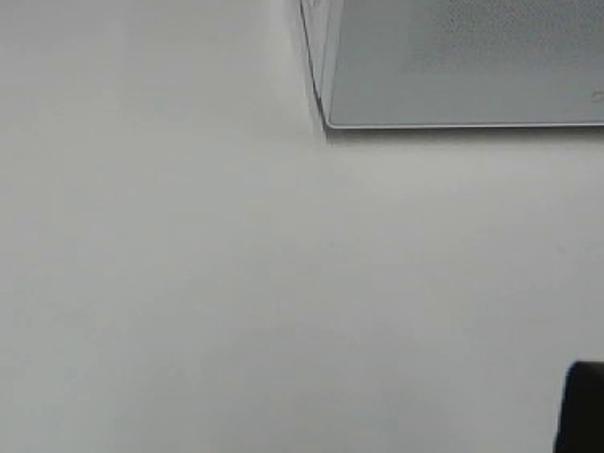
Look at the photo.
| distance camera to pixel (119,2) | 0.632 meters |
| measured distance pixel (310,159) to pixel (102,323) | 0.176 meters |
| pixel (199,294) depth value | 0.437 meters |
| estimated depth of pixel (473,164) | 0.515 meters |
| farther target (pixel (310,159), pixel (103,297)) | pixel (310,159) |
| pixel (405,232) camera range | 0.476 meters |
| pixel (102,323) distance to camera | 0.419 meters |
